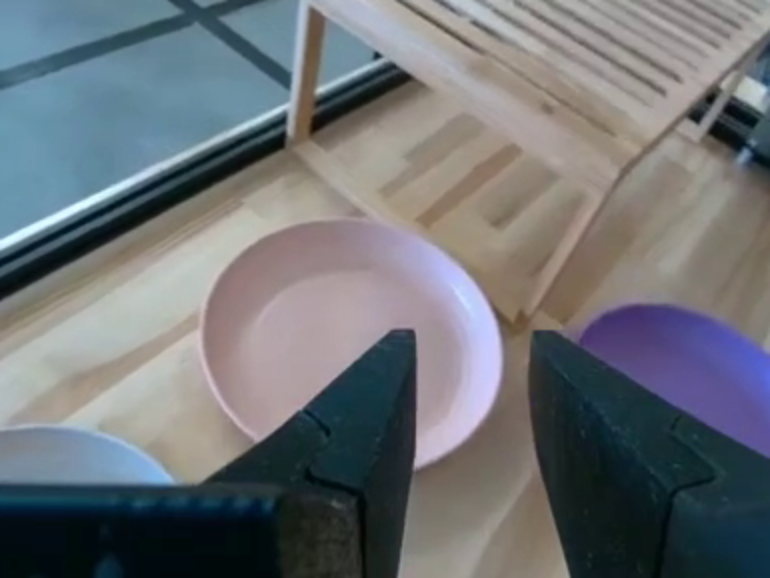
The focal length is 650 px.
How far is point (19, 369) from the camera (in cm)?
38.0
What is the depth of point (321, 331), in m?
0.447
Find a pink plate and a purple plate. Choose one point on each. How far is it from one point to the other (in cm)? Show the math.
Pink plate: at (341, 281), depth ≈ 48.0 cm
Purple plate: at (673, 349), depth ≈ 49.9 cm
Gap across the image ≈ 25.9 cm
Depth gap = 49.9 - 48.0 = 1.9 cm
Straight-line distance = √(gap across the image² + depth gap²) = √(25.9² + 1.9²) = 26.0 cm
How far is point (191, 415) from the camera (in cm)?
38.6
